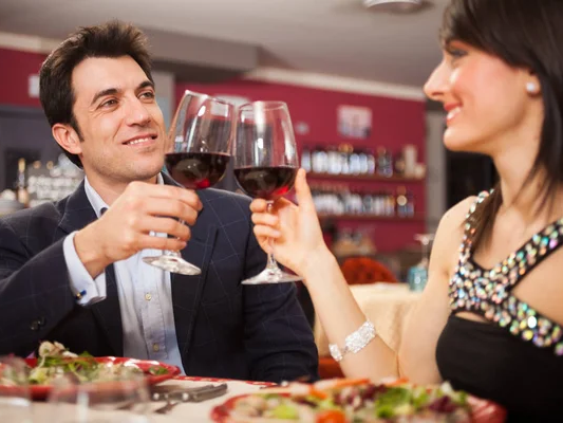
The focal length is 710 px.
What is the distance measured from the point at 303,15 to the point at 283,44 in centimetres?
113

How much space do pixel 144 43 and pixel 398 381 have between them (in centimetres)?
145

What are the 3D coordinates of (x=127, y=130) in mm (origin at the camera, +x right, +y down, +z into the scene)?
(-428, -224, 1955)

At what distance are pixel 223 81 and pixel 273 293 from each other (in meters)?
6.99

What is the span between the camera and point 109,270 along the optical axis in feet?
6.06

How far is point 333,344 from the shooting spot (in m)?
1.34

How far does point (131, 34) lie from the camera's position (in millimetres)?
2054

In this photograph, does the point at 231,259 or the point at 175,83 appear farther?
the point at 175,83

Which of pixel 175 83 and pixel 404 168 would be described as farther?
pixel 404 168

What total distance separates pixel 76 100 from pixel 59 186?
4342mm

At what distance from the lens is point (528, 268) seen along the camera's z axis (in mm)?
1206

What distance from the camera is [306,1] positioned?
20.7ft

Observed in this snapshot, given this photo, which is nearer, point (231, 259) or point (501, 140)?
point (501, 140)

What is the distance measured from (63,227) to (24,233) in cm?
10

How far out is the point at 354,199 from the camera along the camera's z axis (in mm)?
9637

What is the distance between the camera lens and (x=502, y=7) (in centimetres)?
119

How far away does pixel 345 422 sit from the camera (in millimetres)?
823

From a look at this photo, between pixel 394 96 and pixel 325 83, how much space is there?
1.21 m

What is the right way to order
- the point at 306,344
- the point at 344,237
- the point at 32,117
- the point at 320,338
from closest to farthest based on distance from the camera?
the point at 306,344 < the point at 320,338 < the point at 32,117 < the point at 344,237

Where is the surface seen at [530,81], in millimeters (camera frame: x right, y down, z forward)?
(425, -220, 1208)

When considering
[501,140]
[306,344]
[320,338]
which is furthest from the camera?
[320,338]

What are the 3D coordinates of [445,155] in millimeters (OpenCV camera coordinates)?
(2542, -861, 10998)

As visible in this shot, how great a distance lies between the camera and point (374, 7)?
20.9 feet
